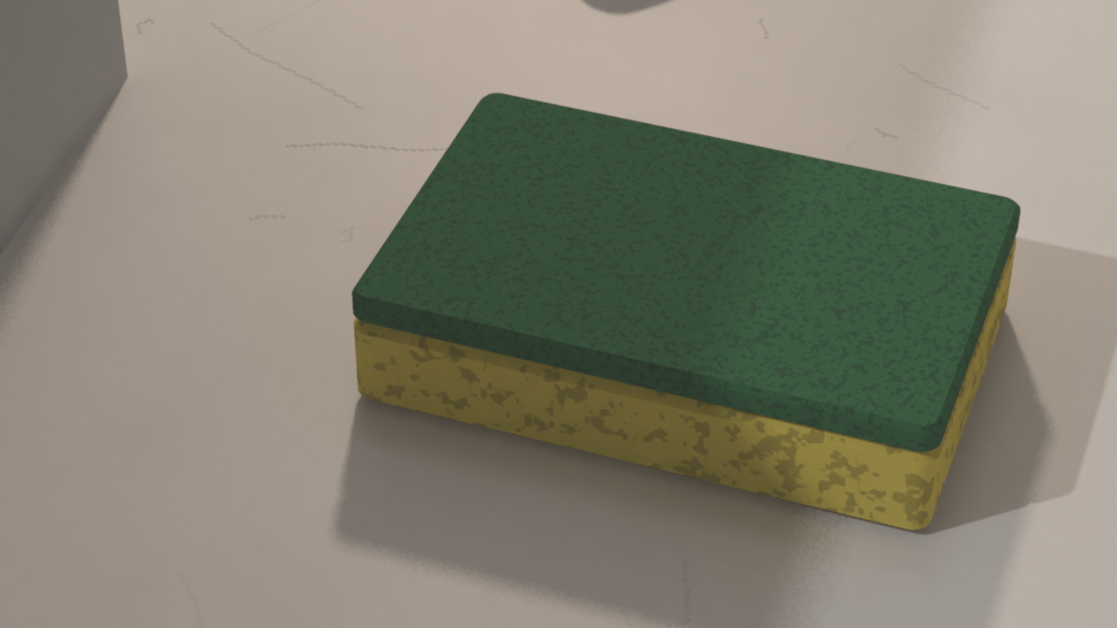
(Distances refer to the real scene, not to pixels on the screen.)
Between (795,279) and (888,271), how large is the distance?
1.7 centimetres

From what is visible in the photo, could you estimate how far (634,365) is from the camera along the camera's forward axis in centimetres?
43.8

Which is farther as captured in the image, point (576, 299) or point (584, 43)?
point (584, 43)

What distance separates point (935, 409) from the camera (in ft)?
1.40

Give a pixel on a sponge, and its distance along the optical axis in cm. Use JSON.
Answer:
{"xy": [692, 306], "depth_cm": 44.9}

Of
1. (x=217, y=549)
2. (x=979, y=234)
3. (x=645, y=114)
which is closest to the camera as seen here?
(x=217, y=549)

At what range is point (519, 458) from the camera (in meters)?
0.46

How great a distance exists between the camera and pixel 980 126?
0.54m

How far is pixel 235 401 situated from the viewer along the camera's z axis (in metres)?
0.47

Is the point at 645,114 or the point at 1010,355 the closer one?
the point at 1010,355

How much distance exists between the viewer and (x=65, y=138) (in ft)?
1.71

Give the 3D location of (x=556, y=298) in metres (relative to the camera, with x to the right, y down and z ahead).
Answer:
(0.000, -0.003, 0.450)

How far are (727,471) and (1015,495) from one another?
0.168 feet

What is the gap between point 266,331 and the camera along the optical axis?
48.3 centimetres

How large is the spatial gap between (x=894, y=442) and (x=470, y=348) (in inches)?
3.02

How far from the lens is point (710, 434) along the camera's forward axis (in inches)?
17.36

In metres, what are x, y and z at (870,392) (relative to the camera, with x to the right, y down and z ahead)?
(0.053, 0.013, 0.431)
